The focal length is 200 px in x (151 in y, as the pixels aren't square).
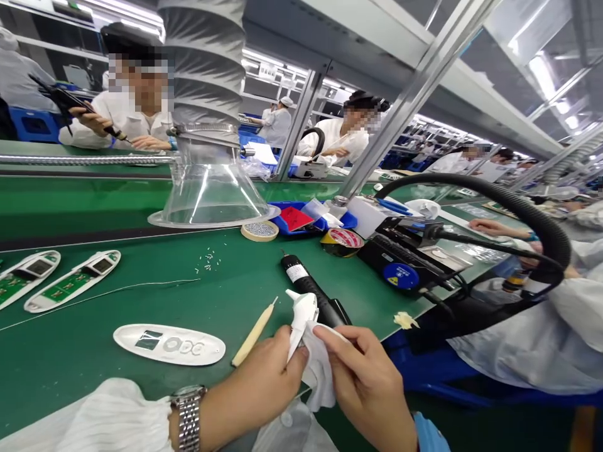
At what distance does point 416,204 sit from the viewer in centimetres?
66.3

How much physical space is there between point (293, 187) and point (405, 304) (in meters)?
0.767

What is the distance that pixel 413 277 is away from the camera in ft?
1.291

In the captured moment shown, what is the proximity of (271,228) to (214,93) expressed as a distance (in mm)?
331

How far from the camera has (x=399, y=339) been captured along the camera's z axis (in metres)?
0.932

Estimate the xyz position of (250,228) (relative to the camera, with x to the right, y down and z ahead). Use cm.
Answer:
(-12.1, 0.6, 44.2)

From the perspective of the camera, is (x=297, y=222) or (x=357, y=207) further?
(x=357, y=207)

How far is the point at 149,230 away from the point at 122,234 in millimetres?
50

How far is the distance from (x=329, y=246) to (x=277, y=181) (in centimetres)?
53.2

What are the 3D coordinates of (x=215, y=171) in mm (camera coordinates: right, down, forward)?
(-106, -90, 227)

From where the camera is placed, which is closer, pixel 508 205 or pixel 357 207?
pixel 508 205

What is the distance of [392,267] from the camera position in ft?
1.377

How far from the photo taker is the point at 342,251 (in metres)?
0.446

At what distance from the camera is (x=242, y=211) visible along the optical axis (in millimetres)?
218

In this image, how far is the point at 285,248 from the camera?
427mm

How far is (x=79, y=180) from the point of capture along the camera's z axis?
613mm

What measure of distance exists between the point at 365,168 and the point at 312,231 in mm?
270

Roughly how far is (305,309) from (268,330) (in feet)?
0.240

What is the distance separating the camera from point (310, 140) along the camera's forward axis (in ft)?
4.246

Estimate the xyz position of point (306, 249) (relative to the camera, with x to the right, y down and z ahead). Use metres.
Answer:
(0.008, 0.069, 0.447)
